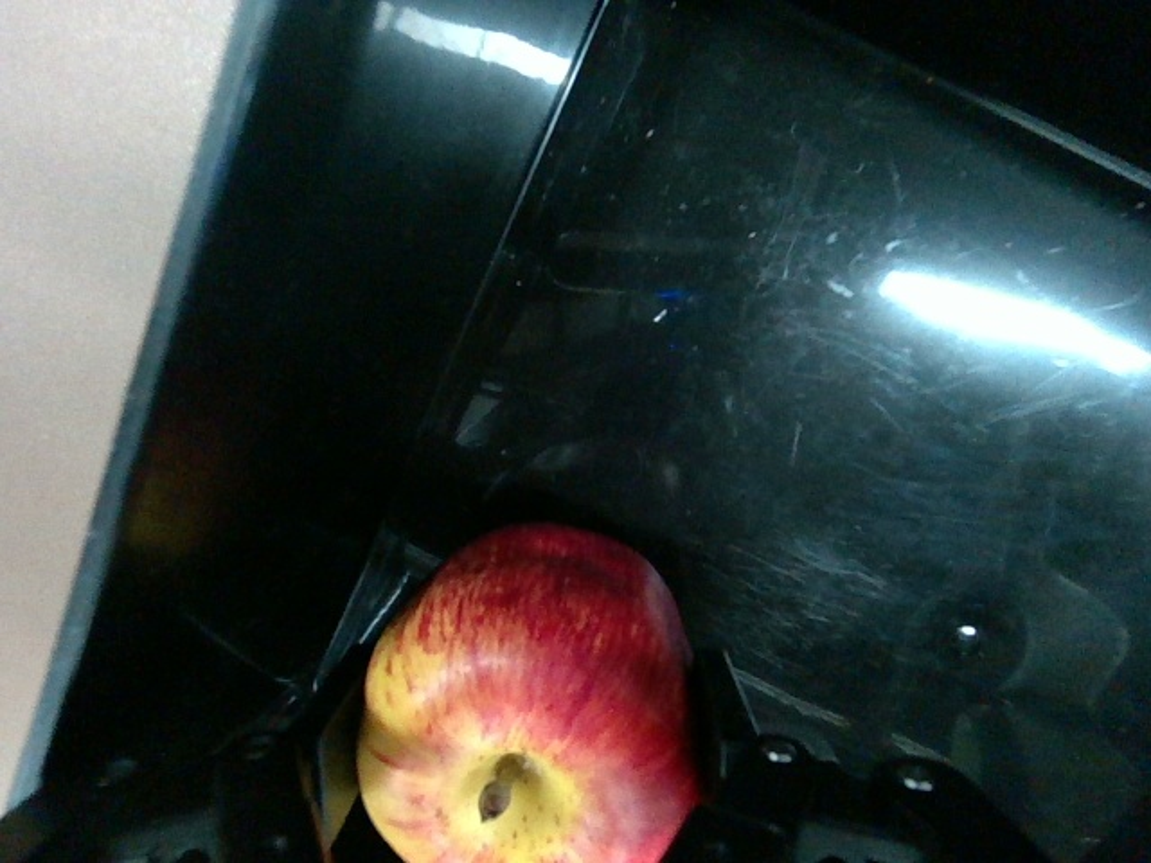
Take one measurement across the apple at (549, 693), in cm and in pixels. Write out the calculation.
Real span ≈ 6.0 cm
Edge pixels: (365, 693), (686, 693)
Span in pixels = 686 - 365 = 321 px
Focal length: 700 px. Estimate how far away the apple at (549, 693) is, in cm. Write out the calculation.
Distance = focal length × real span / span in pixels = 700 × 6.0 / 321 = 13.1 cm
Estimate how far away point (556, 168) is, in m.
0.161
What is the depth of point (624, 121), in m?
0.157
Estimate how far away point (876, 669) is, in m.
0.180
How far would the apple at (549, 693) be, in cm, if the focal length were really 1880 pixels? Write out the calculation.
Distance = focal length × real span / span in pixels = 1880 × 6.0 / 321 = 35.1 cm
